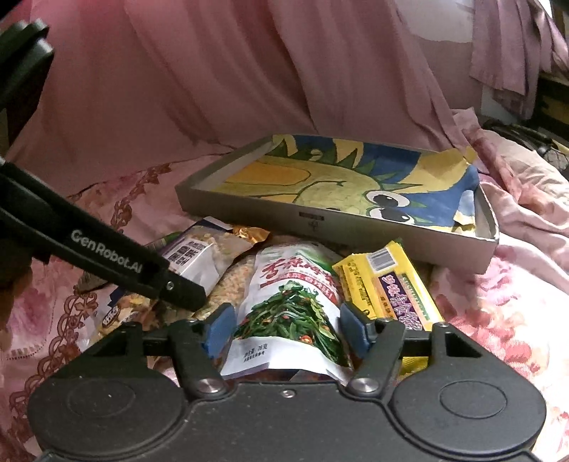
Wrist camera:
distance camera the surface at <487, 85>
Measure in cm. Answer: It's roughly 49.5 centimeters from the lens.
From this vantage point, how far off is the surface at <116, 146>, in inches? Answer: About 18.1 inches from the camera.
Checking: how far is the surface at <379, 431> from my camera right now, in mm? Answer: About 42 millimeters from the camera.
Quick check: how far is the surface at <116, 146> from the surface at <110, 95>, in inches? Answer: 4.9 inches
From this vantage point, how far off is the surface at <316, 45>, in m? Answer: Close to 0.425 meters.
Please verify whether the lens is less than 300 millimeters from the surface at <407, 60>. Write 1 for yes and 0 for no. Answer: 0
